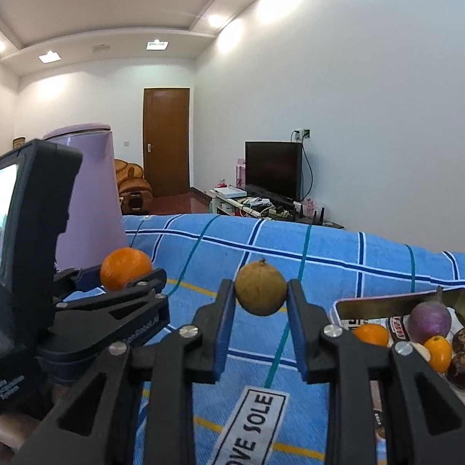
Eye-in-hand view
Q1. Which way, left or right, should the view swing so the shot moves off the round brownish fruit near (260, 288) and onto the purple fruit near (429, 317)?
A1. right

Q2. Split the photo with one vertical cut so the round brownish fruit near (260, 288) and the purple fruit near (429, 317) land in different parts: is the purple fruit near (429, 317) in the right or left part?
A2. right

